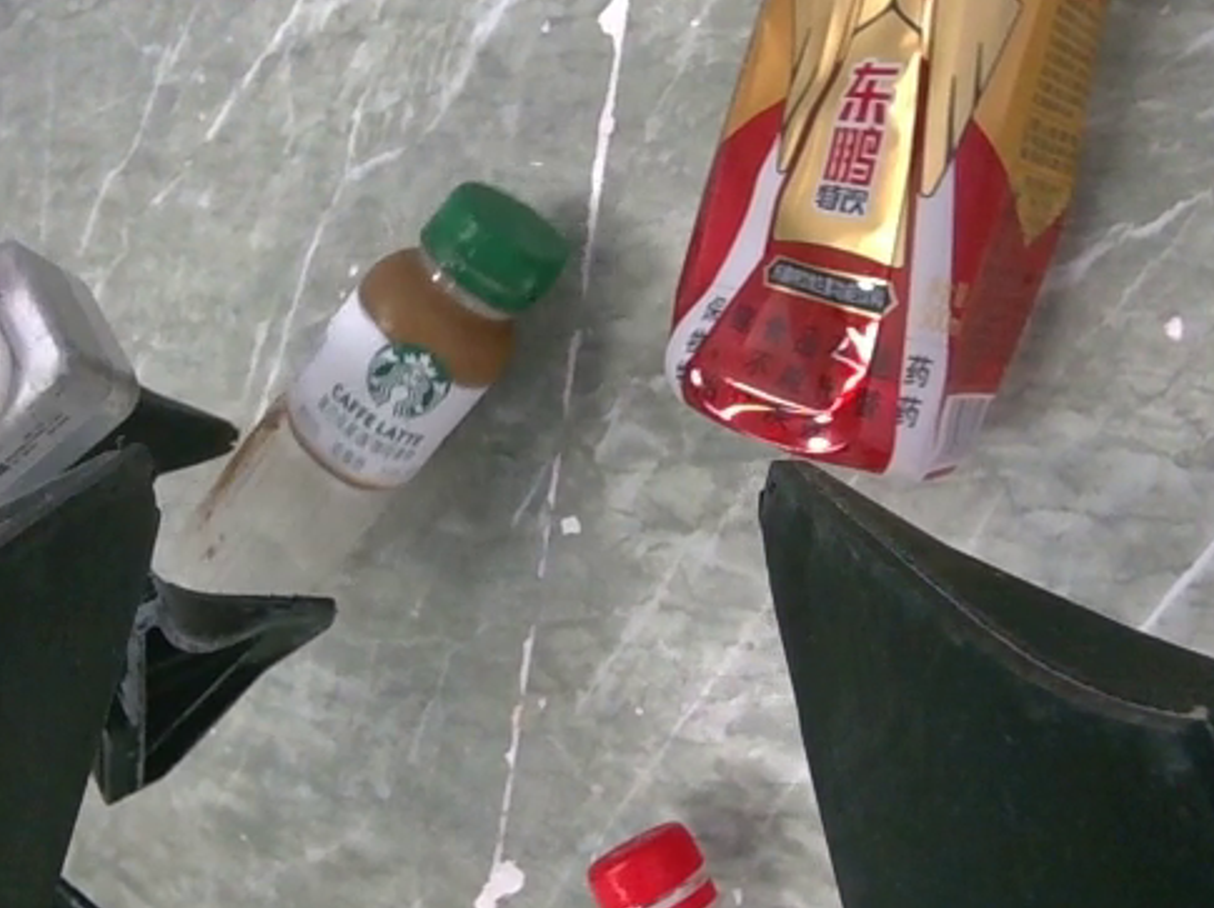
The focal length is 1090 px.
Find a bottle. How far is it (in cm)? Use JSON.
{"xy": [899, 143], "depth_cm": 22.8}
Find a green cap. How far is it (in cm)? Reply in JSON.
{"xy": [494, 243], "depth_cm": 31.2}
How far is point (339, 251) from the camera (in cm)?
41.1
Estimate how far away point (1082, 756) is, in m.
0.066
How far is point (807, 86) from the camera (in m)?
0.249
